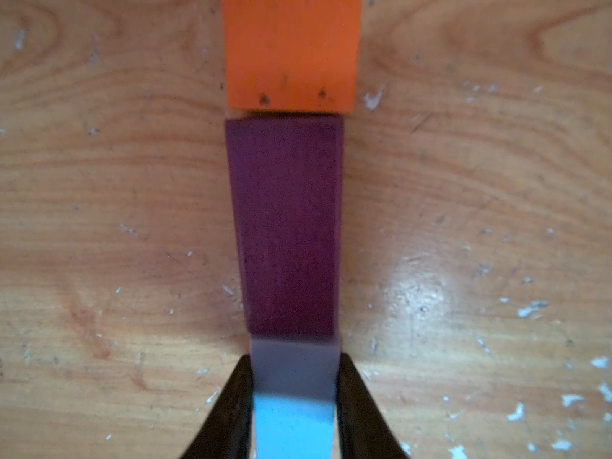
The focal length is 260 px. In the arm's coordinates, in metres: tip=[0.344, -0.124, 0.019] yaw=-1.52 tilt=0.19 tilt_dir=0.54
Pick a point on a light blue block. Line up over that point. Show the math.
Light blue block: at (292, 421)
Where the gripper would land: (294, 367)
Error right in the image ~ -0.001 m
Error up in the image ~ -0.012 m
Image right, in the arm's axes = (cos(yaw), sin(yaw)) = (cos(-1.52), sin(-1.52)) = (0.051, -0.999)
Image up, in the arm's axes = (-sin(yaw), cos(yaw)) = (0.999, 0.051)
Move = error right * image right + error up * image up = -0.001 * (0.051, -0.999) + (-0.012) * (0.999, 0.051) = (-0.012, 0.000) m
Goal = tip + move = (0.344, -0.124) + (-0.012, 0.000) = (0.332, -0.124) m
Distance to move = sqrt((-0.012)**2 + 0.000**2) = 0.012 m
Lined up before moving (within 0.02 m)? 0.012 < 0.02, so yes
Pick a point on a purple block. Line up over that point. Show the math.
Purple block: at (288, 222)
Where the gripper would land: (294, 367)
Error right in the image ~ -0.001 m
Error up in the image ~ 0.056 m
Image right, in the arm's axes = (cos(yaw), sin(yaw)) = (cos(-1.52), sin(-1.52)) = (0.051, -0.999)
Image up, in the arm's axes = (-sin(yaw), cos(yaw)) = (0.999, 0.051)
Move = error right * image right + error up * image up = -0.001 * (0.051, -0.999) + 0.056 * (0.999, 0.051) = (0.056, 0.004) m
Goal = tip + move = (0.344, -0.124) + (0.056, 0.004) = (0.400, -0.120) m
Distance to move = sqrt(0.056**2 + 0.004**2) = 0.056 m
Lined up before moving (within 0.02 m)? 0.056 >= 0.02, so no
